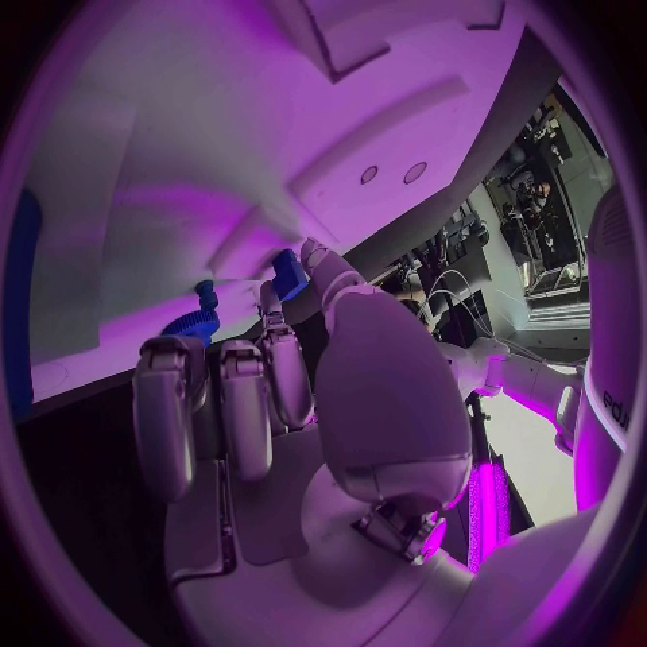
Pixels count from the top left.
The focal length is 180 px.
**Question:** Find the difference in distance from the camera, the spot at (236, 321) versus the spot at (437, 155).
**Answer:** Approximately 5.7 in

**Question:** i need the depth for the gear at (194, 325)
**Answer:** Approximately 5.4 in

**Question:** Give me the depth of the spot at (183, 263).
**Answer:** Approximately 3.3 in

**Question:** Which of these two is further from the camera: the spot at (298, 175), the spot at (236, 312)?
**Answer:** The spot at (236, 312)

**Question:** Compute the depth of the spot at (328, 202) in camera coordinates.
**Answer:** Approximately 4.0 in

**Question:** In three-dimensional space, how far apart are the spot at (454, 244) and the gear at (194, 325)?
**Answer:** Approximately 62.3 in

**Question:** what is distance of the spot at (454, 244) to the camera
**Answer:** Approximately 43.6 in

